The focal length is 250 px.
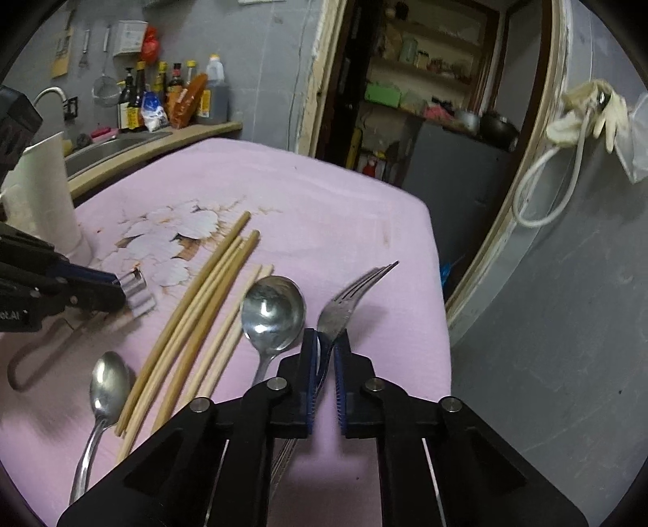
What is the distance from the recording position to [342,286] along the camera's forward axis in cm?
19.6

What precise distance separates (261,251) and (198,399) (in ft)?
0.534

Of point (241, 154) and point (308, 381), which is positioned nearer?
point (308, 381)

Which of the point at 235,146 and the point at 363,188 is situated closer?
the point at 363,188

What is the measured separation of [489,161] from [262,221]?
43.24 inches

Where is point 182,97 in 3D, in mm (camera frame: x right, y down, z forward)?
(-444, -554, 559)

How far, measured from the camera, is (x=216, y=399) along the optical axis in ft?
0.377

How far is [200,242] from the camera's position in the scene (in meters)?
0.215

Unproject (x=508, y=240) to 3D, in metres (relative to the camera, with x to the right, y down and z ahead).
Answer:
(0.629, -0.102, 0.662)

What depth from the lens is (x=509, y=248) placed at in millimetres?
673

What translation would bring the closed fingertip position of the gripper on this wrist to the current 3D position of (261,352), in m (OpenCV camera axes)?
(-0.037, 0.012, 0.010)

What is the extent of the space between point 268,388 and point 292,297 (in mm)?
68

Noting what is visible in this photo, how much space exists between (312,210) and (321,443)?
0.244 meters

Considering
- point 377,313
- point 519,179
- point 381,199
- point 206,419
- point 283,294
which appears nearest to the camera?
point 206,419

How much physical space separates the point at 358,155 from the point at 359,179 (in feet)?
4.969

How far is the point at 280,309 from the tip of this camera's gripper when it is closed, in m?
0.029

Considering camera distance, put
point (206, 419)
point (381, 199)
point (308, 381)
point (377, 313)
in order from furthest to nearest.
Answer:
point (381, 199) → point (377, 313) → point (308, 381) → point (206, 419)

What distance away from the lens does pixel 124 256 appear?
0.175 metres

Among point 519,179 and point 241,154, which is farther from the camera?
point 519,179

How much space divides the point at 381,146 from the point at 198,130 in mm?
1531

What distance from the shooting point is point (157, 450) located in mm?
44

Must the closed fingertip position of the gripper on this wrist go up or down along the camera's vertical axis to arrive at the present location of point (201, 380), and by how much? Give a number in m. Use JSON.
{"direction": "down", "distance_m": 0.027}

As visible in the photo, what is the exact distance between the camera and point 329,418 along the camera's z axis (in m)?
0.116

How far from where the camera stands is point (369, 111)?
164.7cm

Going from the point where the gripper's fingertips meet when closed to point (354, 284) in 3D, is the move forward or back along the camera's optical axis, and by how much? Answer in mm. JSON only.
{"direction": "forward", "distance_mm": 22}

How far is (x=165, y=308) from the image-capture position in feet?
0.509

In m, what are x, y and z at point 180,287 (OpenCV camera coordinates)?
(-0.110, 0.013, 0.173)
